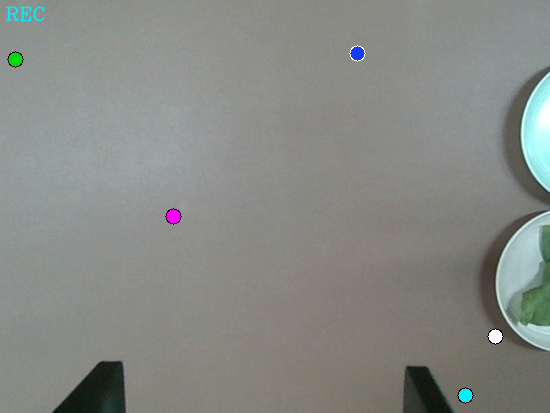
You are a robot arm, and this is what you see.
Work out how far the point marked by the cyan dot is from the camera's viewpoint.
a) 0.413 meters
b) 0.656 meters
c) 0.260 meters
b) 0.656 meters
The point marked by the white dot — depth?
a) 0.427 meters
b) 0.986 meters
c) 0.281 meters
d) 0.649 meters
d) 0.649 meters
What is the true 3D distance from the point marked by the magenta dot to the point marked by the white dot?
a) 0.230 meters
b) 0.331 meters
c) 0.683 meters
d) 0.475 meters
d) 0.475 meters
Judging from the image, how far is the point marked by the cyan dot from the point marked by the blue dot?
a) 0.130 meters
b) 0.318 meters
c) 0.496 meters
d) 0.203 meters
c) 0.496 meters
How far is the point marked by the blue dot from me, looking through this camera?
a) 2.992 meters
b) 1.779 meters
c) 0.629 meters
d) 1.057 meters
c) 0.629 meters
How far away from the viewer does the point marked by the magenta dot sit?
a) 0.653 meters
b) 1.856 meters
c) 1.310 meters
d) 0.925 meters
a) 0.653 meters
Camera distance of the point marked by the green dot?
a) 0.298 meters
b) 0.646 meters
b) 0.646 meters
